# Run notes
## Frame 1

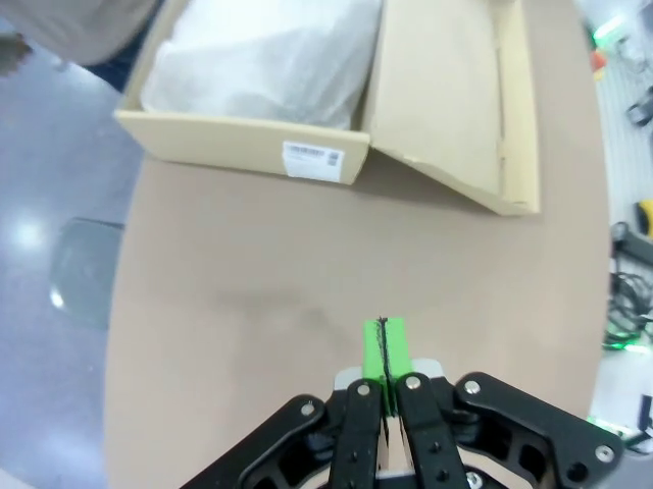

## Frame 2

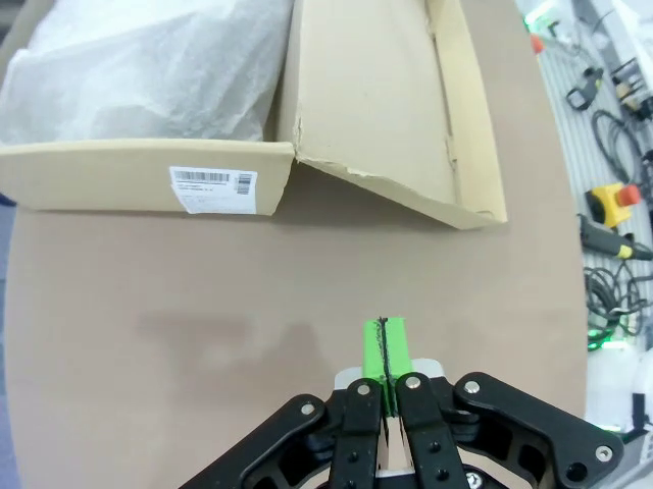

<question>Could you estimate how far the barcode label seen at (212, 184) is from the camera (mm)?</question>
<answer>209 mm</answer>
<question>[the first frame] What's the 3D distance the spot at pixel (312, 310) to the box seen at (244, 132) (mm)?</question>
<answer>184 mm</answer>
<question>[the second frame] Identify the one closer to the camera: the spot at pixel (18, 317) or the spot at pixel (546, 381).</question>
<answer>The spot at pixel (18, 317)</answer>
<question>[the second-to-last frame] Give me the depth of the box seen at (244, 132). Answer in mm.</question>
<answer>278 mm</answer>
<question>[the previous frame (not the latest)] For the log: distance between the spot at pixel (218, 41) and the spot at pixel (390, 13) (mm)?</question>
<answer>153 mm</answer>
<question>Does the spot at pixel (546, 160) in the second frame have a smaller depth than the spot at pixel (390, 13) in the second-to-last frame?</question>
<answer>Nope</answer>
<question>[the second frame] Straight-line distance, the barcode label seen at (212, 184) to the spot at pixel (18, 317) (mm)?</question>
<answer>209 mm</answer>
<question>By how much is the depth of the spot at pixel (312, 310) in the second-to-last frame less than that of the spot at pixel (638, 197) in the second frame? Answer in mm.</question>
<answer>137 mm</answer>
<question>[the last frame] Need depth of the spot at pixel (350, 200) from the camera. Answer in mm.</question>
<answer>316 mm</answer>
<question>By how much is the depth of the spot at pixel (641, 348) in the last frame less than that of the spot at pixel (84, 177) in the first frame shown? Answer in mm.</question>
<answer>859 mm</answer>
